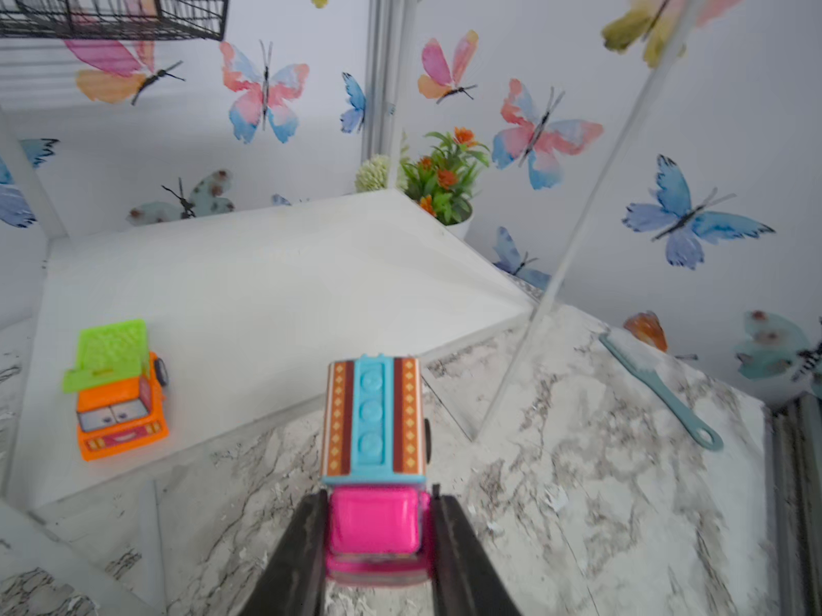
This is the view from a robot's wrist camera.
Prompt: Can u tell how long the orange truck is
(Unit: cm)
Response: 5.2 cm

